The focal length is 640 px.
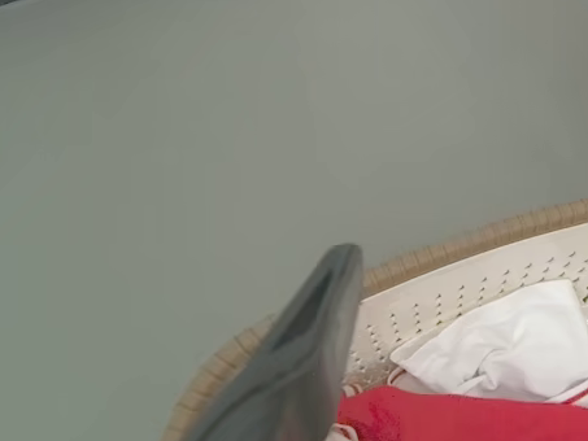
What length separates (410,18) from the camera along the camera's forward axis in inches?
19.53

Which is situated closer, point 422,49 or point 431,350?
point 431,350

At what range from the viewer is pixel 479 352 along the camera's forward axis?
0.34 m

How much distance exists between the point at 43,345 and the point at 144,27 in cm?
23.8

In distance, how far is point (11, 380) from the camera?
1.464 ft

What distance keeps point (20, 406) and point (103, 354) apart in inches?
2.19

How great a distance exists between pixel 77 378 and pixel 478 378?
254 mm

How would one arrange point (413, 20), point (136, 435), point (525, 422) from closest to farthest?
point (525, 422)
point (136, 435)
point (413, 20)

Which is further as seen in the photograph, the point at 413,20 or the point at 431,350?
the point at 413,20

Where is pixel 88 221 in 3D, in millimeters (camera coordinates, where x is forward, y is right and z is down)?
(475, -131, 1)

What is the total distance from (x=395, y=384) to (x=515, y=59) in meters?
0.28

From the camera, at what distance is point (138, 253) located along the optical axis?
0.46 metres

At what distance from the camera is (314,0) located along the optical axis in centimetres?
51.1

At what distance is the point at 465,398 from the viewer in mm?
325

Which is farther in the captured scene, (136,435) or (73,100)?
(73,100)

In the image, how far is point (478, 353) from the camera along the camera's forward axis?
34.0 cm

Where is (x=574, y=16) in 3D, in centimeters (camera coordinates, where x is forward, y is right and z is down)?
(47.8, 22.4, -17.0)

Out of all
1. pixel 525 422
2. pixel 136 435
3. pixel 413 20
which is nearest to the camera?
pixel 525 422

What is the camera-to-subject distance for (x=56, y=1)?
1.751ft

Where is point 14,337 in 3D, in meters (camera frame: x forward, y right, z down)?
(0.455, -0.170, 0.075)

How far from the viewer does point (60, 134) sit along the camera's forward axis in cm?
49.9

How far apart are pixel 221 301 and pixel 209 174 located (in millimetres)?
92

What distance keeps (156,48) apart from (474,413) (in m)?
0.35
